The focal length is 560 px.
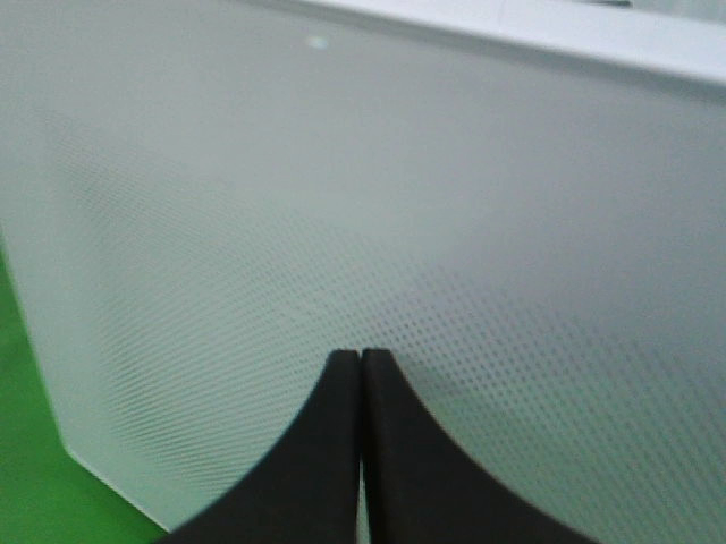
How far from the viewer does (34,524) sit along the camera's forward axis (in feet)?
0.946

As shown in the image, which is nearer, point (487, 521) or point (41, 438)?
point (487, 521)

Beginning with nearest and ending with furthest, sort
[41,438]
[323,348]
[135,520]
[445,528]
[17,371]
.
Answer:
1. [445,528]
2. [323,348]
3. [135,520]
4. [41,438]
5. [17,371]

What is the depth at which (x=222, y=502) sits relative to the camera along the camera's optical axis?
0.216 ft

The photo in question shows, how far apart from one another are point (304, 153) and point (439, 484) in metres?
0.076

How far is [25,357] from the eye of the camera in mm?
385

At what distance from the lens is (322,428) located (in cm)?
8.5

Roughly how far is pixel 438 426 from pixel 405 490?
19mm

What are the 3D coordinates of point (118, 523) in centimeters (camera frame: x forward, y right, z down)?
(29.4, -12.6, 14.4)

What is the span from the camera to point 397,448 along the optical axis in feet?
0.261

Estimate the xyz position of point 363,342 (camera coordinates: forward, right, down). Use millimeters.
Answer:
(134, 1, 23)

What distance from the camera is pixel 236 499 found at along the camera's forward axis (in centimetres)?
6.7

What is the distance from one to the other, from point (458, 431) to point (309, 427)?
5.3cm

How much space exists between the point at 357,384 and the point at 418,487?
33 millimetres

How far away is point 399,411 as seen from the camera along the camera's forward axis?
9.0 centimetres

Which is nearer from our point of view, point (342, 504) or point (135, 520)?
point (342, 504)

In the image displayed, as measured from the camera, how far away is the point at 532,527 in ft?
0.199
